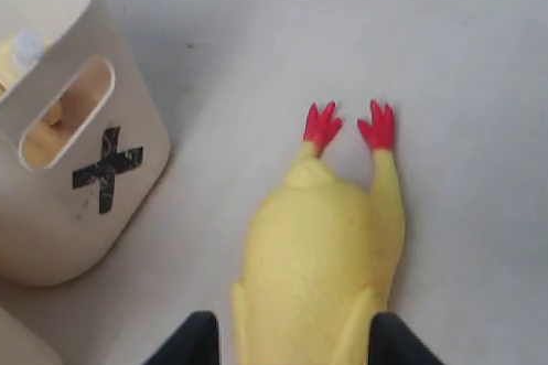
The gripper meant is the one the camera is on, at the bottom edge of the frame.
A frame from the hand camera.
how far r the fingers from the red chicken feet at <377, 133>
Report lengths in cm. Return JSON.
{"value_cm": 27.7}
